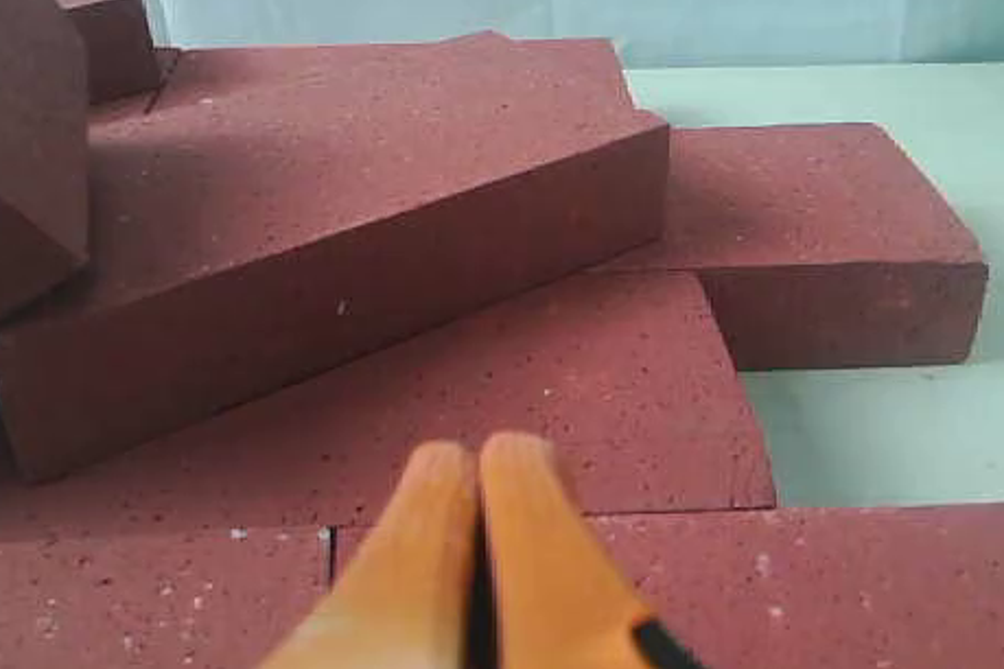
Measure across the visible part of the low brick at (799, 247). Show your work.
True size ≈ 12.2 cm
Endpoints: (652, 247), (978, 247)
Size in pixels = 978 − 652 = 326 px
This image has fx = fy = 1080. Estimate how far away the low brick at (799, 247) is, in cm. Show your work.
Distance = focal length × true size / size in pixels = 1080 × 12.2 / 326 = 40.4 cm
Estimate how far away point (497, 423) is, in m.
0.33
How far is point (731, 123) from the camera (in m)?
0.62
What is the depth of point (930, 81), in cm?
65.8
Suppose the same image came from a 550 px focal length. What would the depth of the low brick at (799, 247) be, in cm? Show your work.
Distance = focal length × true size / size in pixels = 550 × 12.2 / 326 = 20.6 cm
